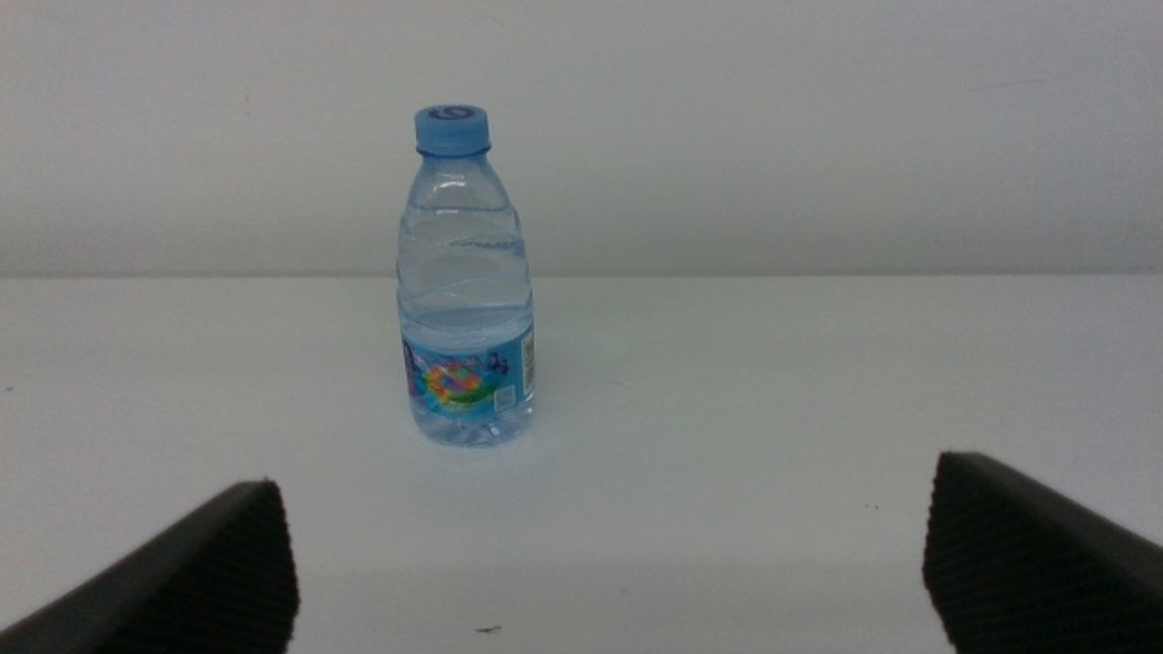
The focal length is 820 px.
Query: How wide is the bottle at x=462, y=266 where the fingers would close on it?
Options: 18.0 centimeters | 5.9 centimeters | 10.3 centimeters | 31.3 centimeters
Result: 5.9 centimeters
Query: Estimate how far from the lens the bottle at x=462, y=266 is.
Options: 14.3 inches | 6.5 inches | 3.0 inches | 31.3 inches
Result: 14.3 inches
